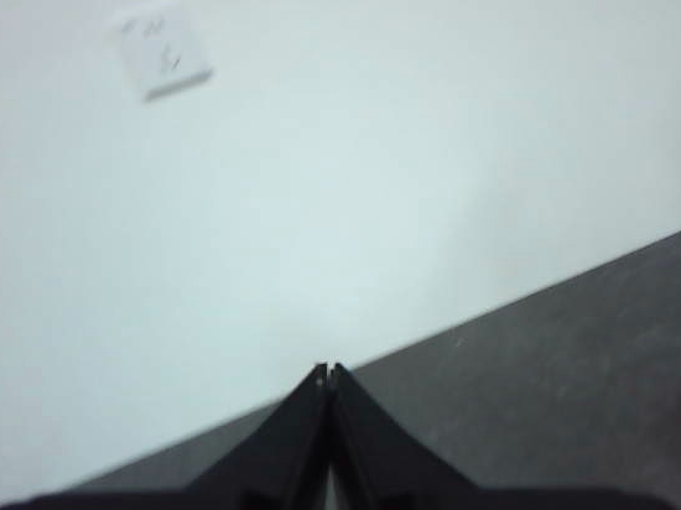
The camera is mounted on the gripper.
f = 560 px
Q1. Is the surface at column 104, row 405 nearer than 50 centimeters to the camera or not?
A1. nope

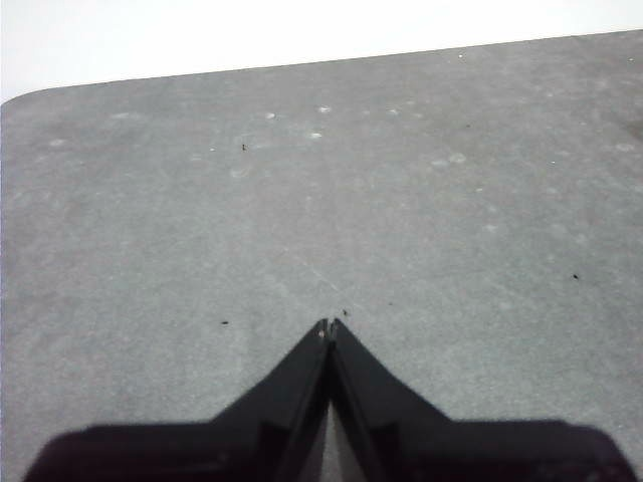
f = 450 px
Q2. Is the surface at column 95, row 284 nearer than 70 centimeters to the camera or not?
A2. yep

